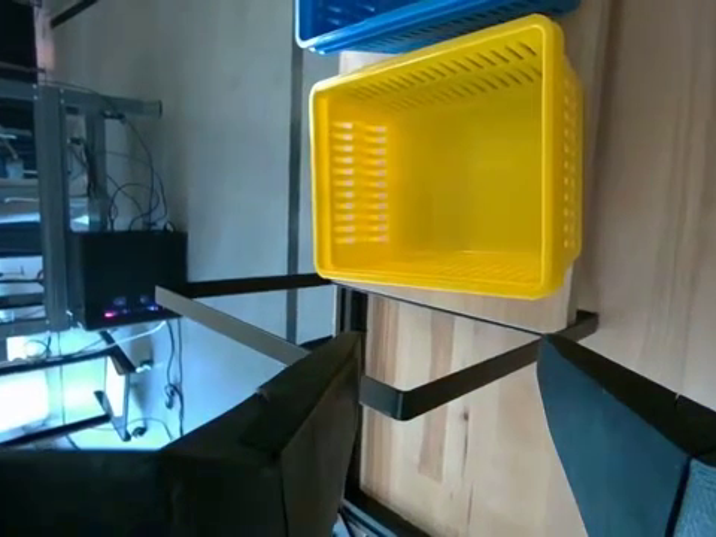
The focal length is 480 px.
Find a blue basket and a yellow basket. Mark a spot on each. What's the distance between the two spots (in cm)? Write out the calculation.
Blue basket: at (393, 27), depth ≈ 26.2 cm
Yellow basket: at (446, 126), depth ≈ 30.7 cm
Offset across the image ≈ 5.2 cm
Depth offset = 30.7 − 26.2 = 4.5 cm
Distance = √(offset across the image² + depth offset²) = √(5.2² + 4.5²) = 6.9 cm
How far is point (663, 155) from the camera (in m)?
0.26
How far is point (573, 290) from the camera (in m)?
0.27
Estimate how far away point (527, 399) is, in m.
0.33
